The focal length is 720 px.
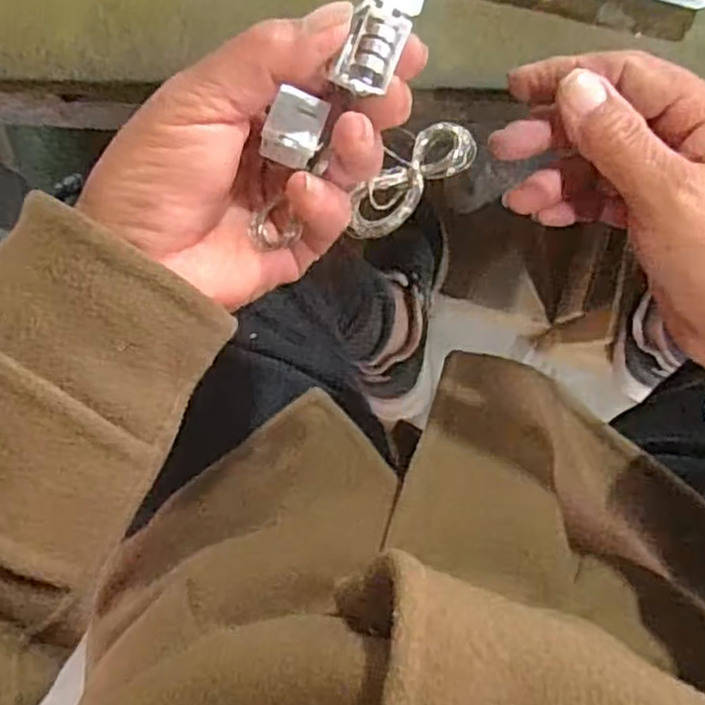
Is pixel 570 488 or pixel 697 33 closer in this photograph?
pixel 697 33

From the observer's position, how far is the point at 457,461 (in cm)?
34.7

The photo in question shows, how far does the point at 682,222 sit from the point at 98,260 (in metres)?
0.189

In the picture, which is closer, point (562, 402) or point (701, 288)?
point (701, 288)

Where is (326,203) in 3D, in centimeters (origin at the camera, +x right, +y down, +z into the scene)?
(-0.9, -4.9, 23.3)

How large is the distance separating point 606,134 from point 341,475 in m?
0.227

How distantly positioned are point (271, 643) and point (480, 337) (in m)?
0.820

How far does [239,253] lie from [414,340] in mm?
508

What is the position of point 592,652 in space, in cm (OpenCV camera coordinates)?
(5.8, 7.3, 18.2)

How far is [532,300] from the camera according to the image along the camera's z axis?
0.840 meters

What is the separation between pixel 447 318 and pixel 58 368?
853 mm

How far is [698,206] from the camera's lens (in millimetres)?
235

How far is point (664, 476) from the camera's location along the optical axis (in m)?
0.391

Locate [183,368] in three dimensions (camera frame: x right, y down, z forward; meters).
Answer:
(-0.058, 0.005, 0.248)

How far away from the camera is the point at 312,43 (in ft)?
0.693

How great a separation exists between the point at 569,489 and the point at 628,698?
217 mm

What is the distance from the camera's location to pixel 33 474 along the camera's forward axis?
22.0 cm

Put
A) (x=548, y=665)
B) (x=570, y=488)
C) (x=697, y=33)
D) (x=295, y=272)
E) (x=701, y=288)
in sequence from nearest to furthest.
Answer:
(x=548, y=665)
(x=701, y=288)
(x=295, y=272)
(x=697, y=33)
(x=570, y=488)

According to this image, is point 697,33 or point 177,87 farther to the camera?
point 697,33

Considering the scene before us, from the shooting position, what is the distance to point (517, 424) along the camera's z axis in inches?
14.72

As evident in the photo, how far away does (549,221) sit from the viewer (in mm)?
313

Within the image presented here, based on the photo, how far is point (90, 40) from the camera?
0.352m

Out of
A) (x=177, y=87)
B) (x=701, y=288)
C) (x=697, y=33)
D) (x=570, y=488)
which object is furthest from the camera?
(x=570, y=488)
